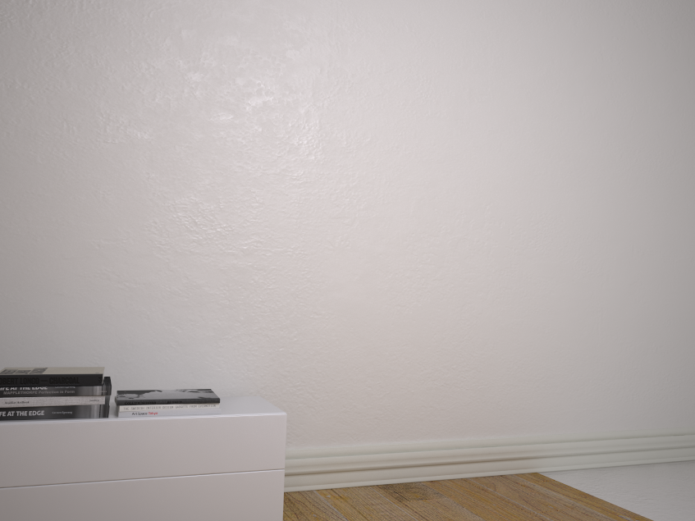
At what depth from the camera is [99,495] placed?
2.46 meters

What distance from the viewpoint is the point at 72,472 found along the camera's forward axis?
2.44 metres

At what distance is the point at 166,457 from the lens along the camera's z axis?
253 centimetres

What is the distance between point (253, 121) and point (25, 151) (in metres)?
0.91

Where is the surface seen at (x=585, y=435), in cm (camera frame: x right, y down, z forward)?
(123, 90, 369)

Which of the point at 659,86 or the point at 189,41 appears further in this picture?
the point at 659,86

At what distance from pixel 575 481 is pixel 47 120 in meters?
2.85

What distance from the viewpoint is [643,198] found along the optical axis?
3892 mm

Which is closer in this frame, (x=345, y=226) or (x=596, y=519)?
(x=596, y=519)

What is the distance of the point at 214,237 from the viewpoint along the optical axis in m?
3.13

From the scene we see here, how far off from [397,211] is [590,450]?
161cm

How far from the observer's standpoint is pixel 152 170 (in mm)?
3061

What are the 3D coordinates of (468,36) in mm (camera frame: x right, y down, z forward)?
(600, -1117, 3566)

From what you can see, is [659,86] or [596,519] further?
[659,86]

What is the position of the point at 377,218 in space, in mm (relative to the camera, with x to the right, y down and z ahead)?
(142, -195, 3376)

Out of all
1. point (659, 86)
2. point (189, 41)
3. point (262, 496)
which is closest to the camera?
point (262, 496)

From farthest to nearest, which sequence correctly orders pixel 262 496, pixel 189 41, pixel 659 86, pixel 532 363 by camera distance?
pixel 659 86 → pixel 532 363 → pixel 189 41 → pixel 262 496

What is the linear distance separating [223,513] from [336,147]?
5.32 feet

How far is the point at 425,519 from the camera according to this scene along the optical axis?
9.26ft

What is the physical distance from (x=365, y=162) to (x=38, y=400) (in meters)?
1.69

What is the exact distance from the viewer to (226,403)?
2.88 meters

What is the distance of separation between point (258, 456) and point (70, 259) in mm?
1089

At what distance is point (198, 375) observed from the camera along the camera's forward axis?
122 inches
